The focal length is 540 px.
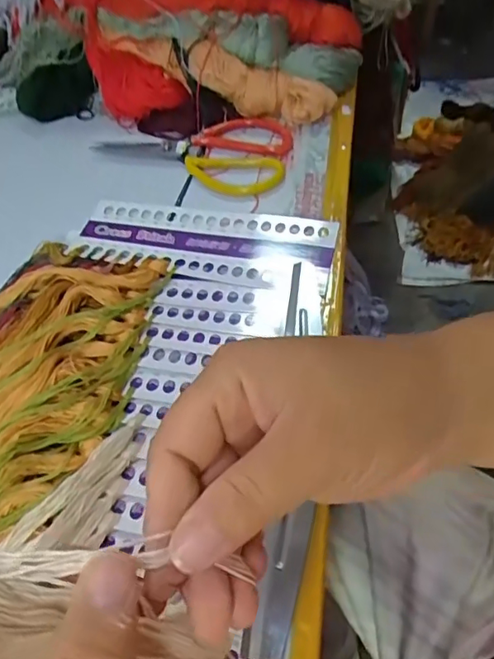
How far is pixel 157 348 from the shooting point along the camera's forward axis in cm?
43.6

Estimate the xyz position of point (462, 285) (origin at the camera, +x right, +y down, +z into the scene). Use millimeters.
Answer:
(467, -96, 1161)

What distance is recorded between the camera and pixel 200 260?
0.485 meters

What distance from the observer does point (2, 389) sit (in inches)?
15.60

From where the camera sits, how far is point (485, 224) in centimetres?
119.1

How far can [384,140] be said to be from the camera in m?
0.971

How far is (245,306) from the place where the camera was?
45.4cm

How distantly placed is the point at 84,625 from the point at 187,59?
575 mm

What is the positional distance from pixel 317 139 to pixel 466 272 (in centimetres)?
74.1

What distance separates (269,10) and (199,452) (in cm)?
55.5

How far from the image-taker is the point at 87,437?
1.270 feet

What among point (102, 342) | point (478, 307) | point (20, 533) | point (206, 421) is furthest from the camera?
point (478, 307)

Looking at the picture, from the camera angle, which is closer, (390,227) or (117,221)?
(117,221)

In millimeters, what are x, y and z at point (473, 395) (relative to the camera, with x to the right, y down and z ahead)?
(86, 25, 203)

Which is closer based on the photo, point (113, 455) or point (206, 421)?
point (206, 421)

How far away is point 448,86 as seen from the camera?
1507mm

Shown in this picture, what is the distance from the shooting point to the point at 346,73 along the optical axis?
22.86 inches

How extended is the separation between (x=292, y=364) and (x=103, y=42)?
1.832 feet

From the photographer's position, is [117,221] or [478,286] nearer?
[117,221]

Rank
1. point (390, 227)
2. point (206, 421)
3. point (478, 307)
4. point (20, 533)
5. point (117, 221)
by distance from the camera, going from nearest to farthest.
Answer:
point (206, 421)
point (20, 533)
point (117, 221)
point (478, 307)
point (390, 227)

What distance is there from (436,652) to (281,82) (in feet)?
1.783

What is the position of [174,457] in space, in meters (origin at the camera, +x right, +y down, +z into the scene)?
(-0.024, 0.043, 0.179)

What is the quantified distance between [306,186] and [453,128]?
95.8cm
